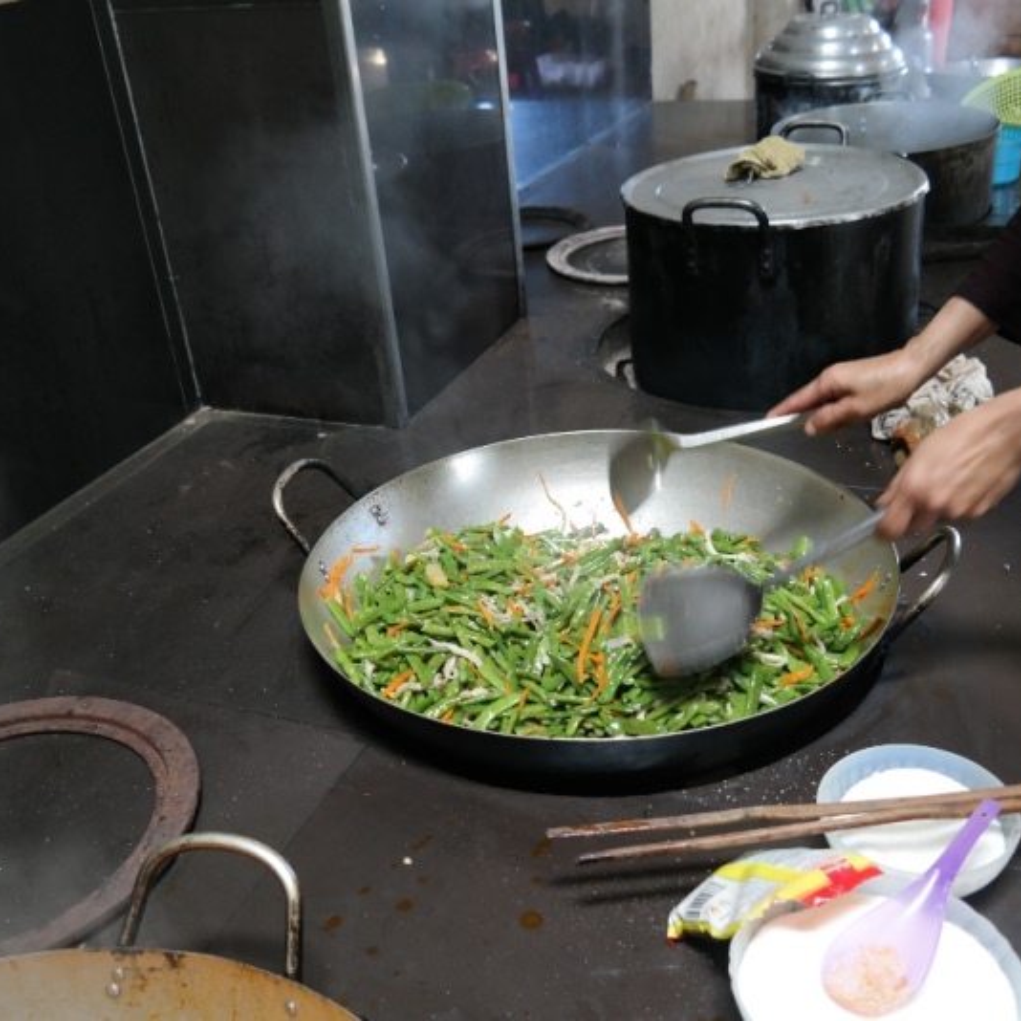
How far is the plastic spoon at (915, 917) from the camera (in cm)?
76.6
